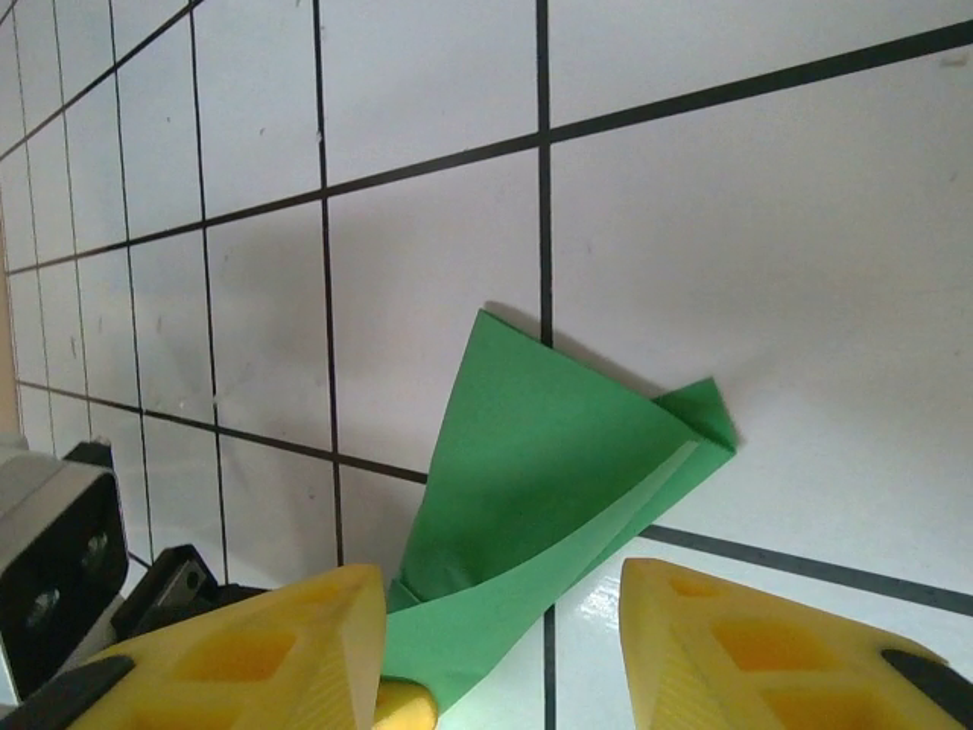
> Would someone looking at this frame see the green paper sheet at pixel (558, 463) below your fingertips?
no
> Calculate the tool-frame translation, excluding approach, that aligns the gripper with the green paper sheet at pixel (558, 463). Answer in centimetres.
right by 1.7 cm, down by 2.0 cm
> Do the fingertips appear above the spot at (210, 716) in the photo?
yes
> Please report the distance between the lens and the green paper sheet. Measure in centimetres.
around 15.9 cm
